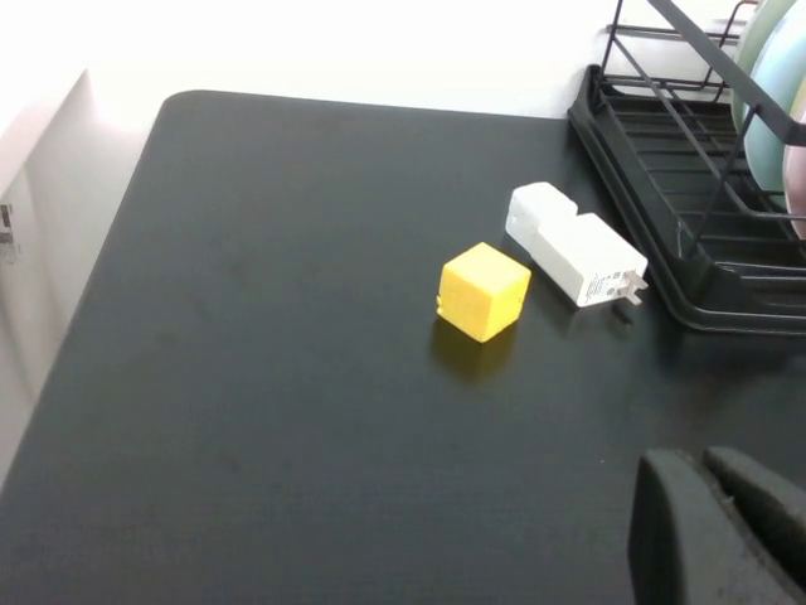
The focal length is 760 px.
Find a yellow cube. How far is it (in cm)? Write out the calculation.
Location: (482, 291)
Endpoints: (458, 329), (504, 254)
Size in pixels = sqrt((504 - 458)^2 + (329 - 254)^2) = 88 px
True size ≈ 5.1 cm
Depth = focal length * true size / size in pixels = 760 * 5.1 / 88 = 44.0 cm
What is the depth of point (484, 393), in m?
0.40
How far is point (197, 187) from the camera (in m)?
0.53
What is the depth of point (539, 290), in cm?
47.8
